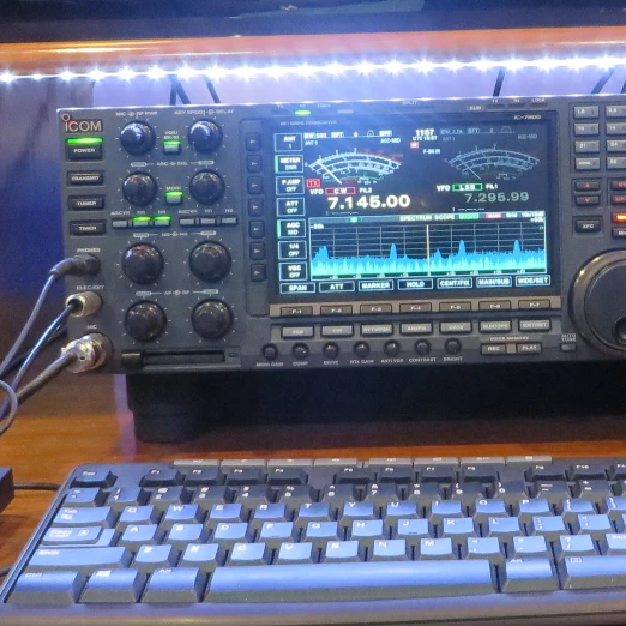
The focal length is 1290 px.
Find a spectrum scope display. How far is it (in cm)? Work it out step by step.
Pixel: (413, 205)
Endpoints: (276, 210), (552, 198)
Size in pixels = √((552 − 276)² + (210 − 198)²) = 276 px
True size ≈ 14.9 cm
Depth = focal length × true size / size in pixels = 1290 × 14.9 / 276 = 69.6 cm
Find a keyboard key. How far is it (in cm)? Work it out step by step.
Pixel: (349, 582)
Endpoints: (210, 587), (491, 577)
Size in pixels = √((491 − 210)² + (587 − 577)²) = 281 px
True size ≈ 12.0 cm
Depth = focal length × true size / size in pixels = 1290 × 12.0 / 281 = 55.1 cm
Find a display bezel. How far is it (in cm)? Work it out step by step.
Pixel: (413, 121)
Endpoints: (266, 215), (559, 196)
Size in pixels = √((559 − 266)² + (215 − 196)²) = 294 px
True size ≈ 15.8 cm
Depth = focal length × true size / size in pixels = 1290 × 15.8 / 294 = 69.3 cm
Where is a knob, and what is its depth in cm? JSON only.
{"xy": [623, 301], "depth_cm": 68.1}
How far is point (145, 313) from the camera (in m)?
0.68
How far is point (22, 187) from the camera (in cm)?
90.2
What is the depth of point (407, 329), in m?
0.69
